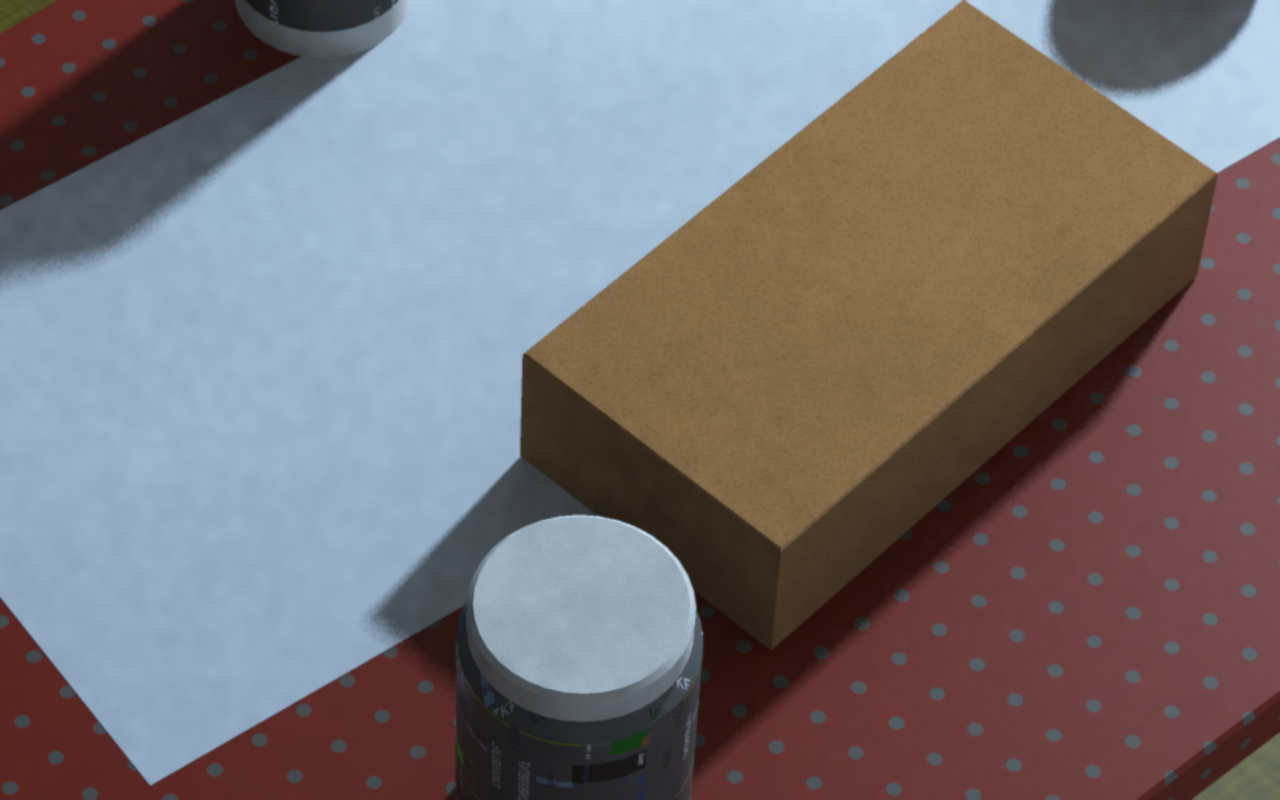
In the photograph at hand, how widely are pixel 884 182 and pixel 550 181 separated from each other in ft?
0.474

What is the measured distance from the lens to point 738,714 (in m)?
1.637

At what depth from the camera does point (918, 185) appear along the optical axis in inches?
67.31

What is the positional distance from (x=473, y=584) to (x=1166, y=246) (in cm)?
34.5

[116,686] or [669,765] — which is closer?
[669,765]

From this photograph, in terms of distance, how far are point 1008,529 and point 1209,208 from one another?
14.8cm

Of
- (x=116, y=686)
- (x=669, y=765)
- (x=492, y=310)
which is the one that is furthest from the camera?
(x=492, y=310)

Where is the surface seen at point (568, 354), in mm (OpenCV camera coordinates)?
(-25, -16, 1656)

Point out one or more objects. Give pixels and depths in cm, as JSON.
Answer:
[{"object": "box", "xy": [865, 318], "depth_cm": 167.0}]

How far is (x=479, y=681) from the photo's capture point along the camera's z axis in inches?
59.44

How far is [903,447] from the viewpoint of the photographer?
1.638 meters

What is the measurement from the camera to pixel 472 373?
5.663ft

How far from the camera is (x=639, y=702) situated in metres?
1.497

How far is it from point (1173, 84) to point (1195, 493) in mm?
199

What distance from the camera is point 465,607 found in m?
1.530

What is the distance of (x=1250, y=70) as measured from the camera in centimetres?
183.3

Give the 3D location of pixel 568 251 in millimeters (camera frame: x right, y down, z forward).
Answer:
(-27, -56, 1764)
